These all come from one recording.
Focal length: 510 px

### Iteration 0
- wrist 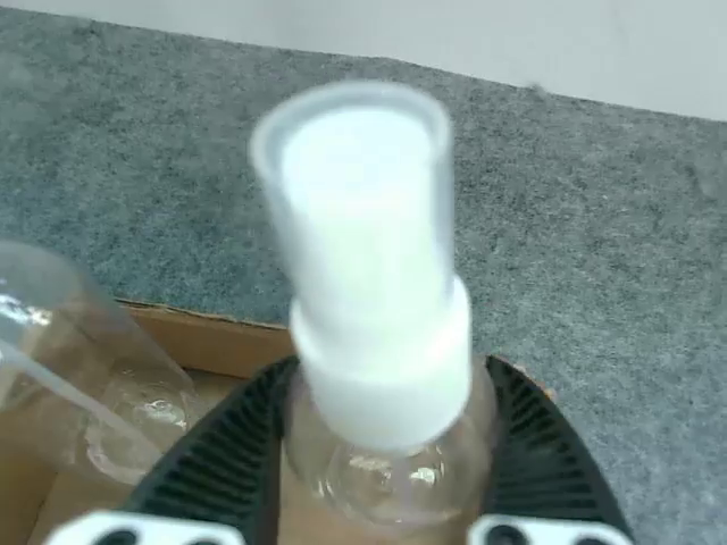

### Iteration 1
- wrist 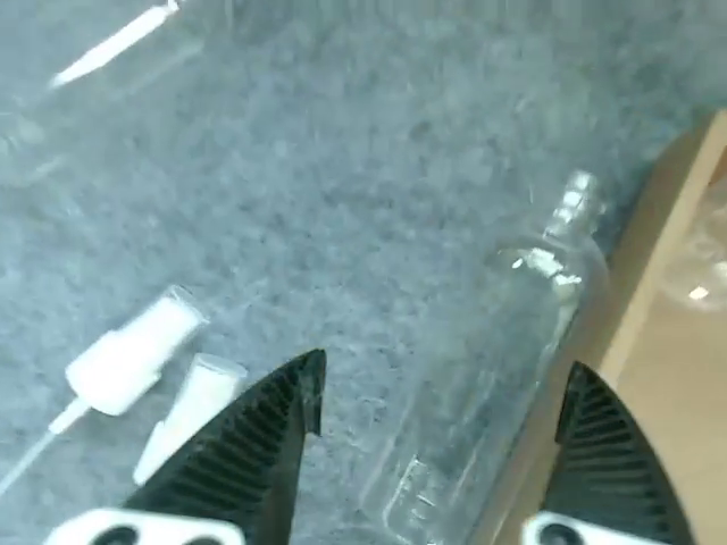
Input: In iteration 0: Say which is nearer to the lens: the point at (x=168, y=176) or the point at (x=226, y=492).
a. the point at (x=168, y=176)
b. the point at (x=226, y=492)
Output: b
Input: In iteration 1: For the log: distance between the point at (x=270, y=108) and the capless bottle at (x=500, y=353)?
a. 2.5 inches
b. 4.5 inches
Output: b
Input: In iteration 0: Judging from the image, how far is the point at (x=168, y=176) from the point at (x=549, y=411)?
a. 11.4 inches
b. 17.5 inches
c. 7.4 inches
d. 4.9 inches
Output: c
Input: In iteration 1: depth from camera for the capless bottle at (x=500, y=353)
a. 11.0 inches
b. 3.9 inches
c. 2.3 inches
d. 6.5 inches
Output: d
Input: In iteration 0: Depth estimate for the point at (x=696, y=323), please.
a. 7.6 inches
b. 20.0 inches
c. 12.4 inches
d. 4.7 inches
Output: a
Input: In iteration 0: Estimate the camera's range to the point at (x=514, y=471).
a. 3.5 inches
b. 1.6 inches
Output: a
